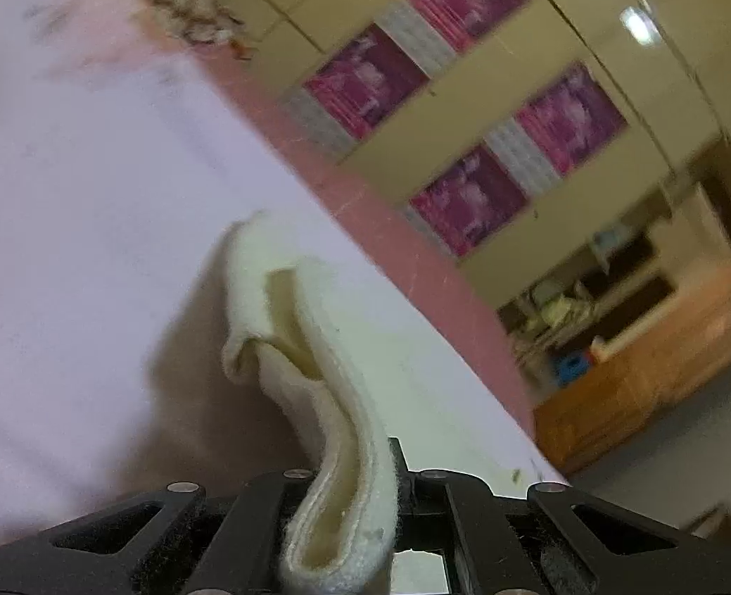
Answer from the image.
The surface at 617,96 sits 212 cm from the camera.
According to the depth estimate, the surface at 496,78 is 217 cm from the camera.
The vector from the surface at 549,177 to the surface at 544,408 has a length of 191 cm.
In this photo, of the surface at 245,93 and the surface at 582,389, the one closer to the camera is the surface at 245,93.
